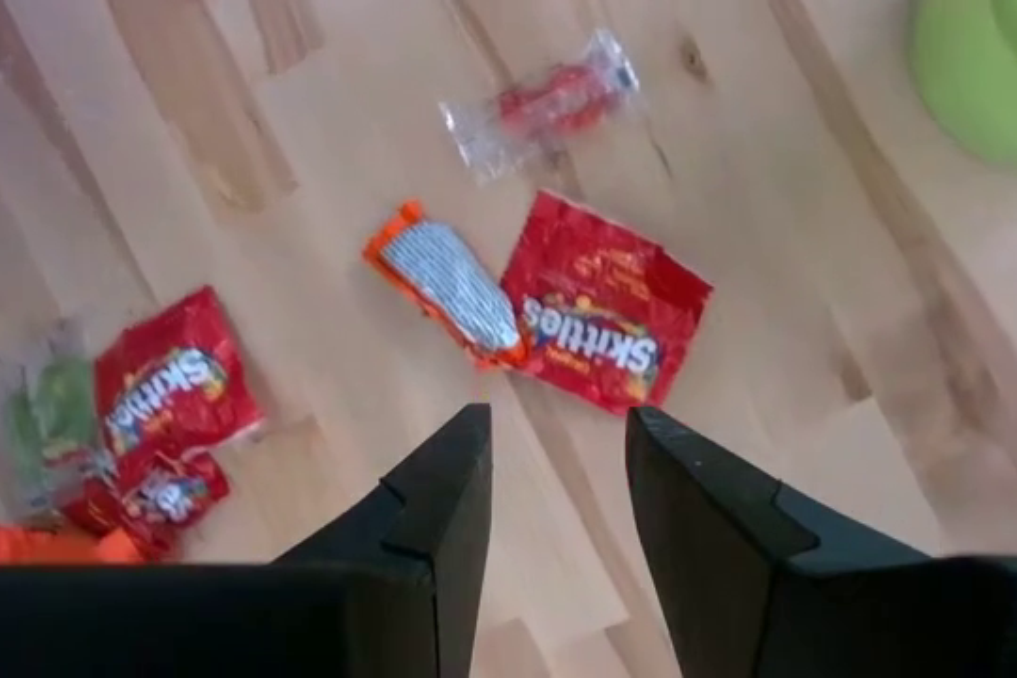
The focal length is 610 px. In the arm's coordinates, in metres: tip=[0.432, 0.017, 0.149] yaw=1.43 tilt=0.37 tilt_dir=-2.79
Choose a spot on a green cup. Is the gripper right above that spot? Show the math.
Green cup: at (1016, 57)
Spot straight below the gripper: (608, 368)
Error right in the image ≈ 0.117 m
Error up in the image ≈ 0.095 m
Image right, in the arm's axes = (cos(yaw), sin(yaw)) = (cos(1.43), sin(1.43)) = (0.140, 0.990)
Image up, in the arm's axes = (-sin(yaw), cos(yaw)) = (-0.990, 0.140)
Move = error right × image right + error up × image up = 0.117 × (0.140, 0.990) + 0.095 × (-0.990, 0.140) = (-0.078, 0.129) m
New position = tip + move = (0.432, 0.017) + (-0.078, 0.129) = (0.354, 0.146) m
Length of the move = √((-0.078)² + 0.129²) = 0.151 m
Lined up (within 0.02 m)? 0.151 ≥ 0.02, so no
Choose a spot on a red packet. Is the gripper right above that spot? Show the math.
Red packet: at (609, 300)
Spot straight below the gripper: (608, 368)
Error right in the image ≈ 0.000 m
Error up in the image ≈ 0.028 m
Image right, in the arm's axes = (cos(yaw), sin(yaw)) = (cos(1.43), sin(1.43)) = (0.140, 0.990)
Image up, in the arm's axes = (-sin(yaw), cos(yaw)) = (-0.990, 0.140)
Move = error right × image right + error up × image up = 0.000 × (0.140, 0.990) + 0.028 × (-0.990, 0.140) = (-0.028, 0.004) m
New position = tip + move = (0.432, 0.017) + (-0.028, 0.004) = (0.404, 0.021) m
Length of the move = √((-0.028)² + 0.004²) = 0.028 m
Lined up (within 0.02 m)? 0.028 ≥ 0.02, so no
